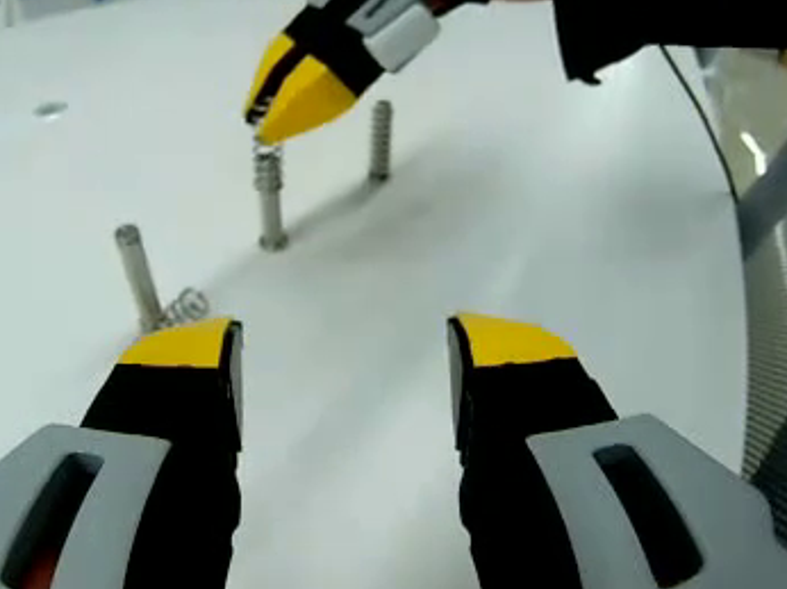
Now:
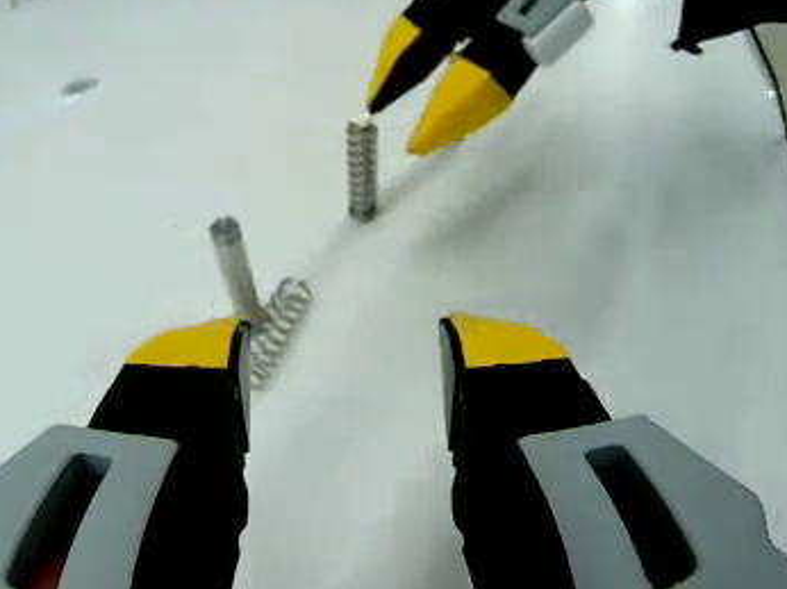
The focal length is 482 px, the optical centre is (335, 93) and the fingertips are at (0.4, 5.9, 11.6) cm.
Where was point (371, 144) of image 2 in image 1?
[275, 171]
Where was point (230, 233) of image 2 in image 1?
[130, 236]
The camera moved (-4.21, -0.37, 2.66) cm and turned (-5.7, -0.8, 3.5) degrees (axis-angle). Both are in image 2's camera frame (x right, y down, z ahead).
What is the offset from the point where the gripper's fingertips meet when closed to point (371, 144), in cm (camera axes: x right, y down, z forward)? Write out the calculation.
Same point in image 1: (275, 171)
Lens distortion: small
Without the rotation = (275, 171) rotated by (5.7, 0.8, -3.5) degrees = (286, 126)
Shift in x = 286 - 371 = -85 px
Pixels from centre = 286 - 335 = -49 px
Depth = (focal length · move right - pixels from centre · move ahead) / shift = (482 · (-4.21) - (-49) · 2.66) / (-85) = (-2029.22 - (-130.34)) / (-85) = -1898.88 / (-85) = 22.3 cm
Right of the camera = (x - centre x) · depth / focal length = (371 - 335) · 22.3 / 482 = 1.7 cm
Down from the camera = (y - centre y) · depth / focal length = (144 - 93) · 22.3 / 482 = 2.4 cm
Offset = (right, down, depth) - fingertips = (1.7, 2.4, 22.3) - (0.4, 5.9, 11.6) = (1.3, -3.5, 10.7) cm
Would the fingertips close on that exact spot? no
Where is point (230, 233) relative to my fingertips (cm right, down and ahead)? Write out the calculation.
Same point in image 1: (130, 236)
Lens distortion: too large to triangulate
Estimated depth ≈ 16.2 cm
Right of the camera ≈ -3.7 cm
Down from the camera ≈ 4.9 cm
Offset = (right, down, depth) - fingertips = (-3.7, 4.9, 16.2) - (0.4, 5.9, 11.6) = (-4.1, -1.0, 4.6) cm
Would the fingertips close on that exact spot? no
